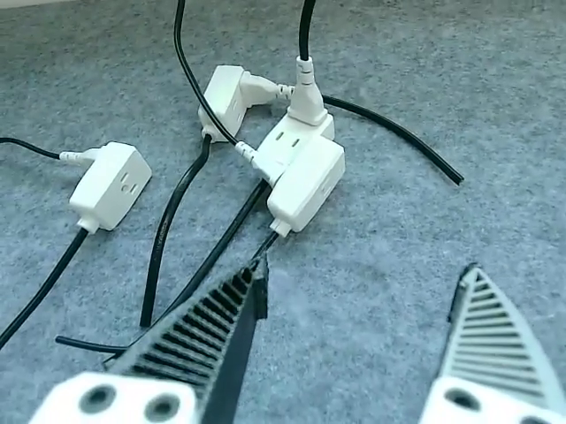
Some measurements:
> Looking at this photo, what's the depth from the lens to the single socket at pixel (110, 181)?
Looks like 9.0 inches.
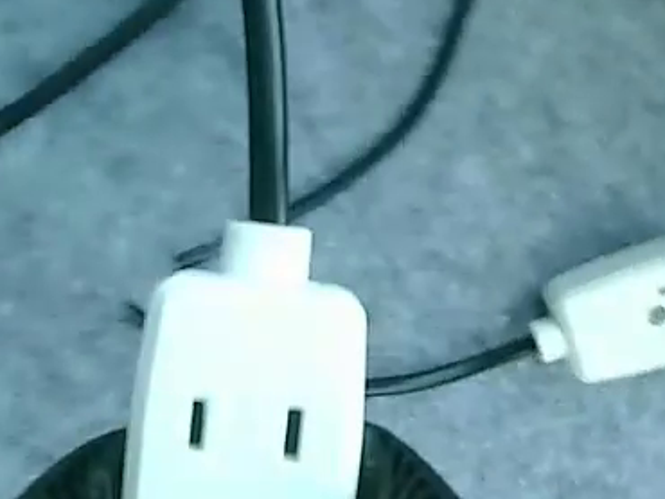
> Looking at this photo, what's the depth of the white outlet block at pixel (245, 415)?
Looks like 4.4 inches.
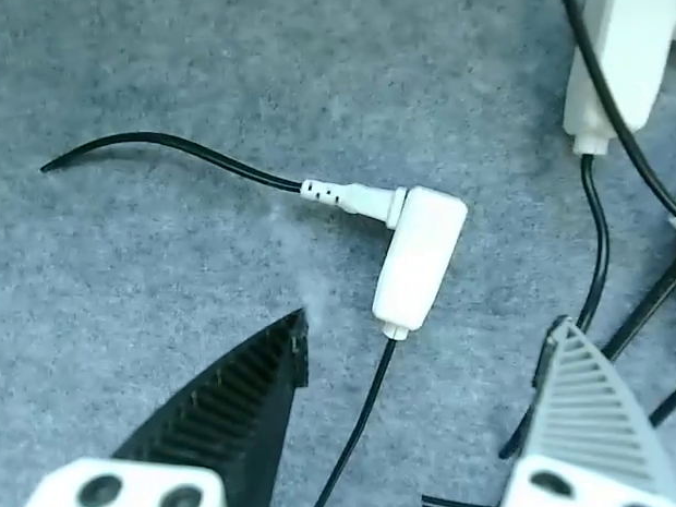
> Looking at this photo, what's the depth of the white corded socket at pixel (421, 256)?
Looks like 6.4 inches.
